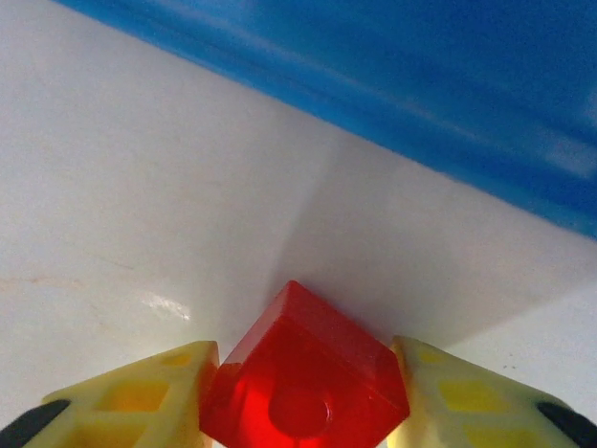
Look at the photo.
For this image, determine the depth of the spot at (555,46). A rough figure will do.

Maybe 7 cm.

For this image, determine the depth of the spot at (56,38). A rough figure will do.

Maybe 8 cm.

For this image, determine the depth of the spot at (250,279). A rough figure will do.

Maybe 9 cm.

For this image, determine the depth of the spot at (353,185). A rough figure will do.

Maybe 8 cm.

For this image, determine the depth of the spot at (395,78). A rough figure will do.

Maybe 8 cm.

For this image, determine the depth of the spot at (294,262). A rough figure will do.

Maybe 9 cm.

